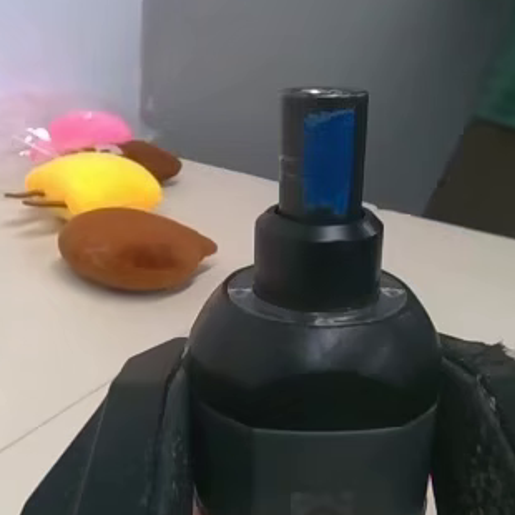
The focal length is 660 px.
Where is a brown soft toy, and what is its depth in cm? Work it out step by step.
Pixel: (120, 248)
Edges: (63, 228), (196, 272)
Size in the image = √((196 - 63)² + (272 - 228)²) = 140 px
Actual size ≈ 9.7 cm
Depth = focal length × actual size / size in the image = 660 × 9.7 / 140 = 45.7 cm
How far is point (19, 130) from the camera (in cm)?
69.5
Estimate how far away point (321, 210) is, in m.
0.078
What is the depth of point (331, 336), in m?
0.077
